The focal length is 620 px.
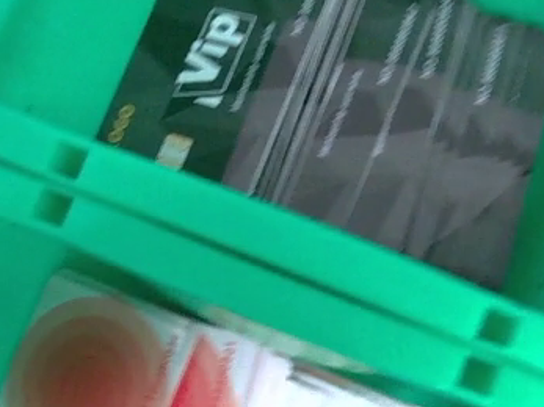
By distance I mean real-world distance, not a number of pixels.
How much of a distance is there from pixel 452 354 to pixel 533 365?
15 mm

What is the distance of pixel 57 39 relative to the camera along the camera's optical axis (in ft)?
0.507

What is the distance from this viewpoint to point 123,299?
17.7 cm

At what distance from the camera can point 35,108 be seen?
0.153 meters

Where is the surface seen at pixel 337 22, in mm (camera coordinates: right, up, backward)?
(20, 55, -194)

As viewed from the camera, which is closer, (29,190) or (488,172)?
(29,190)

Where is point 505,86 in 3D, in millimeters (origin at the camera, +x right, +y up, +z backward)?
(71, 35, -191)

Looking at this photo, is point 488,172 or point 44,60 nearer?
point 44,60

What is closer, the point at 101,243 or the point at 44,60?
the point at 101,243

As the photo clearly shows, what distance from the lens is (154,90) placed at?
19.1 cm

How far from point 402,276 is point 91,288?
0.337ft

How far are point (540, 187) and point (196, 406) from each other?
124mm

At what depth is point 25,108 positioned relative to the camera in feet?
0.490

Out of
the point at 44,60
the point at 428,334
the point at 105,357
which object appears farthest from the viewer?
the point at 105,357

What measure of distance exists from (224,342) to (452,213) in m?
0.076

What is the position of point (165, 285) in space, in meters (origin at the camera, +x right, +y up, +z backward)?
(-0.021, -0.016, -0.119)

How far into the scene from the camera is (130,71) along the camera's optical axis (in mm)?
194

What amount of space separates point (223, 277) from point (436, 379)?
0.147ft

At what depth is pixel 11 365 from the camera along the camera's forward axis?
0.177 m

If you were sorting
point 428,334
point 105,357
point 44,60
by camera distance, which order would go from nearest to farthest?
1. point 428,334
2. point 44,60
3. point 105,357

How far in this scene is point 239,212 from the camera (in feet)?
0.389

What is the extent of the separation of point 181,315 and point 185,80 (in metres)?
0.070

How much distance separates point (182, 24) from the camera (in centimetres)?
19.6
